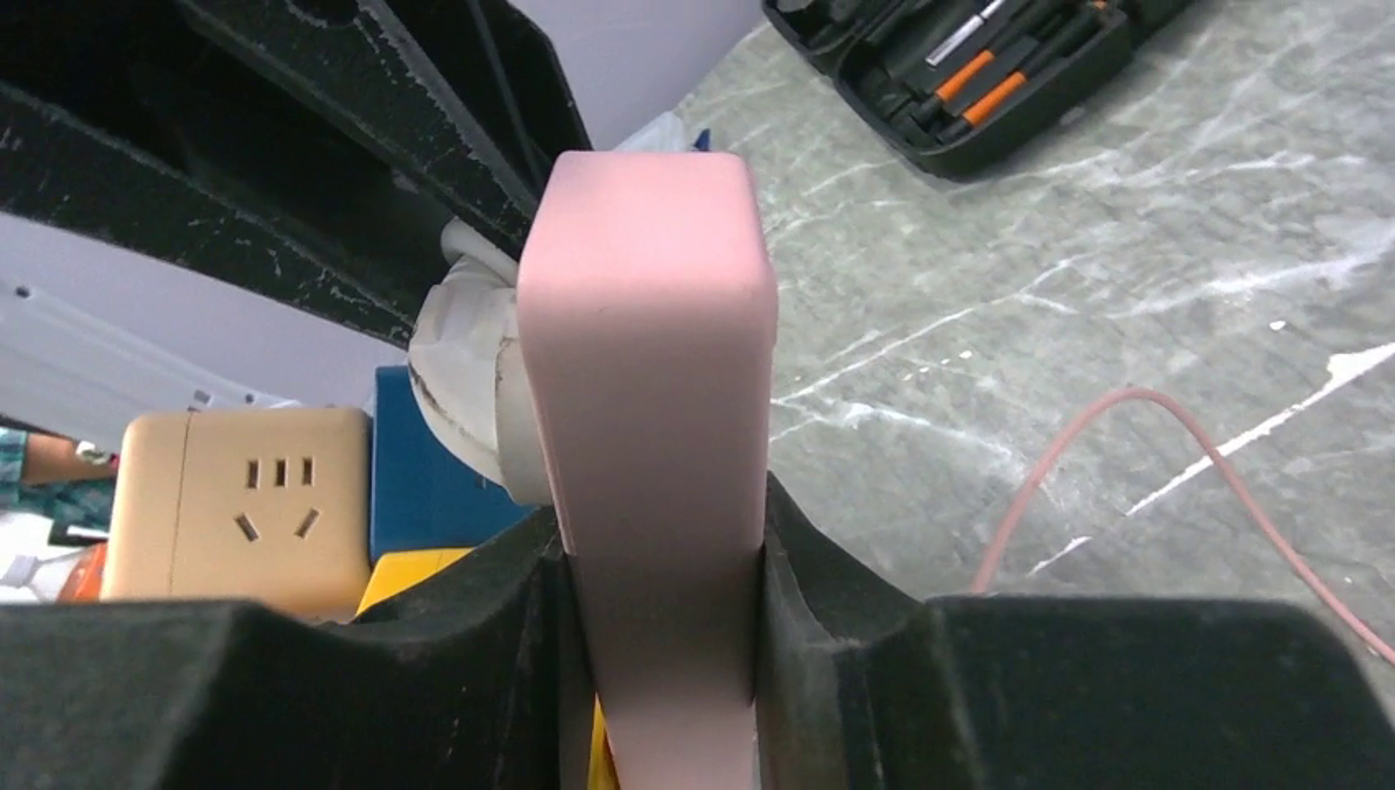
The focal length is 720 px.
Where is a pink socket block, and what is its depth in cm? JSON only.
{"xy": [647, 278], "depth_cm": 7.4}
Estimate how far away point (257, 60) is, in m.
0.091
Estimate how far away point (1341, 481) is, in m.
0.225
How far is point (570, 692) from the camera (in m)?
0.105
